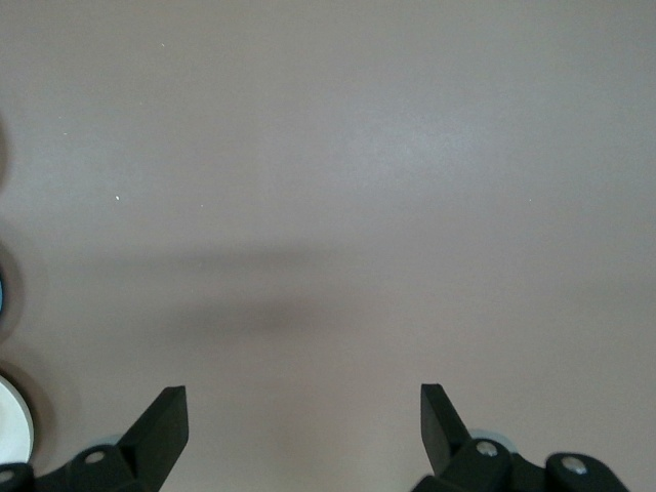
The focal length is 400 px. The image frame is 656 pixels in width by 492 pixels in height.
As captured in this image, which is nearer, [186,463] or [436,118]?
[436,118]

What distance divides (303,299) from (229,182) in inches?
7.57

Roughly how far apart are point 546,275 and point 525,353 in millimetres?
116

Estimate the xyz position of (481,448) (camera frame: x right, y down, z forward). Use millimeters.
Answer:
(40, 53, 104)

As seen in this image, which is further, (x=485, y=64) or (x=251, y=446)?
(x=251, y=446)

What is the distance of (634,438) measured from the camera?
576 millimetres

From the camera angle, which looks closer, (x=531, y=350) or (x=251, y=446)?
(x=531, y=350)

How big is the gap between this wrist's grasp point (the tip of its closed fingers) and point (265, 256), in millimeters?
403

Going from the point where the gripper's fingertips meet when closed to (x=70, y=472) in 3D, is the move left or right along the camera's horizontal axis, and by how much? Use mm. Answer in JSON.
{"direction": "left", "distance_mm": 54}

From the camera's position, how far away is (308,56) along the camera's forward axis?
515mm

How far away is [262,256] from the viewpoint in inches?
21.88

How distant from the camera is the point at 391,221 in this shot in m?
0.543

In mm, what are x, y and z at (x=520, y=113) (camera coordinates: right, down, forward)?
(248, -176, 516)

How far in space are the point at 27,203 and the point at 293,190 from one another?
38.0 centimetres

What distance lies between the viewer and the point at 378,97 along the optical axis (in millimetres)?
519

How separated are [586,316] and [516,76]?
343 millimetres

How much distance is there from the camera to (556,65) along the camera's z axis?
0.506m

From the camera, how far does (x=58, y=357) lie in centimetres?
58.8

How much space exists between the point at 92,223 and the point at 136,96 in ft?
0.616

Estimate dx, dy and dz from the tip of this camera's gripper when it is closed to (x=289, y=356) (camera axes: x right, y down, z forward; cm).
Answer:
(-4.9, 9.8, 41.2)

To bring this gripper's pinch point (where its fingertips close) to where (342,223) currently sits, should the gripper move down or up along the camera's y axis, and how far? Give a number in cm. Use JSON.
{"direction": "up", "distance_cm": 9.2}

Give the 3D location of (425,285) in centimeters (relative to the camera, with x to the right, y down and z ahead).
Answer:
(13.3, 5.3, 55.4)

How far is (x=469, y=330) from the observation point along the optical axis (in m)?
0.561

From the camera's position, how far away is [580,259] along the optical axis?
1.774 feet

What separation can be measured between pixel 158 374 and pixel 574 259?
61.8cm
